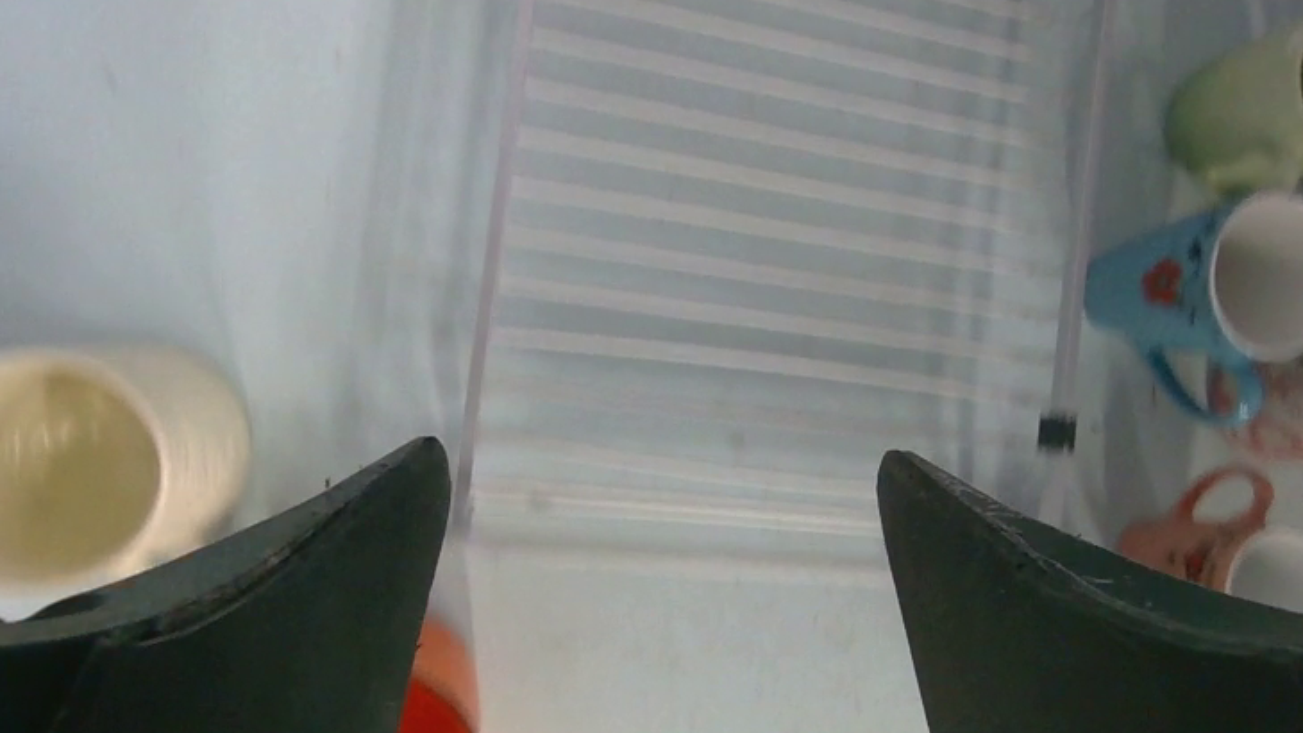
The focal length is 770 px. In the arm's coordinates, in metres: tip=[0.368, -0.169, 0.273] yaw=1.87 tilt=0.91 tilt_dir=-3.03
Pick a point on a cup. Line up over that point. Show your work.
Cup: pixel (1268, 279)
Where the gripper would land: (555, 412)
Gap right in the image ≈ 0.382 m
Gap up in the image ≈ 0.069 m
Image right, in the arm's axes = (cos(yaw), sin(yaw)) = (cos(1.87), sin(1.87)) = (-0.295, 0.956)
Image up, in the arm's axes = (-sin(yaw), cos(yaw)) = (-0.956, -0.295)
Move = gap right × image right + gap up × image up = 0.382 × (-0.295, 0.956) + 0.069 × (-0.956, -0.295) = (-0.179, 0.345) m
Target = tip + move = (0.368, -0.169) + (-0.179, 0.345) = (0.189, 0.176) m
Distance to move = √((-0.179)² + 0.345²) = 0.389 m
Already lined up (within 0.02 m)? 0.389 ≥ 0.02, so no
